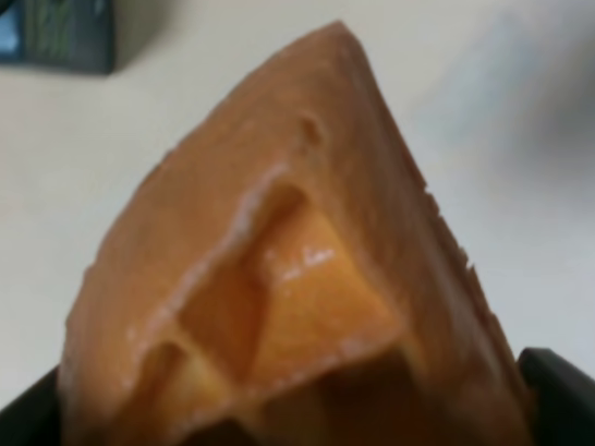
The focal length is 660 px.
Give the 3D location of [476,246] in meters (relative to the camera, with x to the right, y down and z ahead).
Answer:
(0.095, 0.013, 0.356)

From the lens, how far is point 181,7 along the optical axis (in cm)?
35.3

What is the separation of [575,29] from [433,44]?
0.226 ft

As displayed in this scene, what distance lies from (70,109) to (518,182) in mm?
245

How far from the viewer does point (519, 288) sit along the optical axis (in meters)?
0.358

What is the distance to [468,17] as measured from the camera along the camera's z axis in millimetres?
339

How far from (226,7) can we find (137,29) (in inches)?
1.96

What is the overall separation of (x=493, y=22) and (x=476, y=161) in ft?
0.228

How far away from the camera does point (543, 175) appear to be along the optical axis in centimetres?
34.8

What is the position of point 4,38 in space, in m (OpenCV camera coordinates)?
(-0.121, -0.076, 0.274)

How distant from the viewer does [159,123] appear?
14.30 inches

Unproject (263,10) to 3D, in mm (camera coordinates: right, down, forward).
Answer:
(-18, -111, 348)

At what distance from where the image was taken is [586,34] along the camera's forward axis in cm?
33.6

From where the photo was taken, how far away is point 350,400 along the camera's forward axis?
0.083 meters

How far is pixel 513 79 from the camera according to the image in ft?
1.122

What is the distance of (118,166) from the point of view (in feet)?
1.210

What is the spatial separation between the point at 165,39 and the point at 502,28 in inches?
6.87

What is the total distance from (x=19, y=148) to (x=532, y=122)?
27.8cm
